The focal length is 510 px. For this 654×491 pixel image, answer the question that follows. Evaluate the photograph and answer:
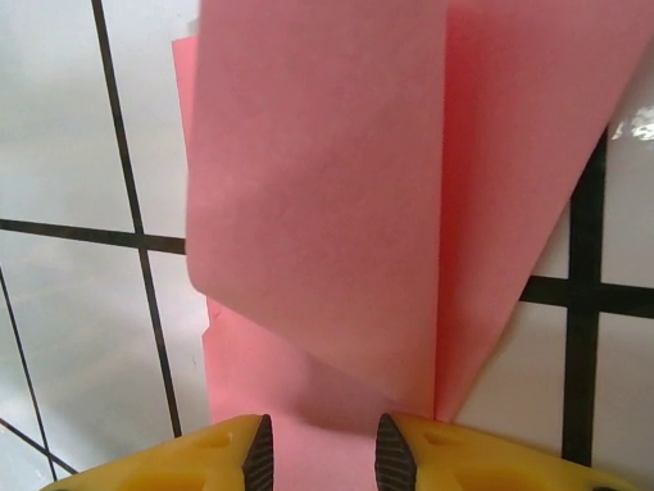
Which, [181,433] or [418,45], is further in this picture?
[181,433]

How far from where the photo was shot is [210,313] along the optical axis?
0.109 meters

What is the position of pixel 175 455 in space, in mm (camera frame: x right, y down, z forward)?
(-22, 30, 72)

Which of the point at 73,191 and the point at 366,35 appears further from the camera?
the point at 73,191

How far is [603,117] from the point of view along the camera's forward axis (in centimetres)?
5.9

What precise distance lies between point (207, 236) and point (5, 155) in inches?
4.13

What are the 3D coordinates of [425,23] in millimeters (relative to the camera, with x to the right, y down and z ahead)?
(13, -29, 66)

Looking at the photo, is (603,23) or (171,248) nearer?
(603,23)

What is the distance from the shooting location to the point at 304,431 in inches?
3.92

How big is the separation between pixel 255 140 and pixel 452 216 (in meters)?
0.035

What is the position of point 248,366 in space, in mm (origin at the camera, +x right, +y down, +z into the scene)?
(-16, 25, 103)

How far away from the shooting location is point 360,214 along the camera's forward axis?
0.078 m

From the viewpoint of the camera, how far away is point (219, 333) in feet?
0.347

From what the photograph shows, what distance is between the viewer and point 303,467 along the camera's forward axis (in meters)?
0.103

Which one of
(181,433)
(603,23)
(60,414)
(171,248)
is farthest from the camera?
(60,414)

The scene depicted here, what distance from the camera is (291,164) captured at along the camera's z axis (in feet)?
0.268

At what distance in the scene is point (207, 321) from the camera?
0.117m

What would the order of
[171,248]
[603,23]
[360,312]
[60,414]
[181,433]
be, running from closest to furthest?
[603,23]
[360,312]
[171,248]
[181,433]
[60,414]

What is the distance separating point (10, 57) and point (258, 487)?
13.5cm

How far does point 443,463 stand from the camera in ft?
0.227

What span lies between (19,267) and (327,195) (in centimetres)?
14.6

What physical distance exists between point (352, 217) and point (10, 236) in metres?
0.149
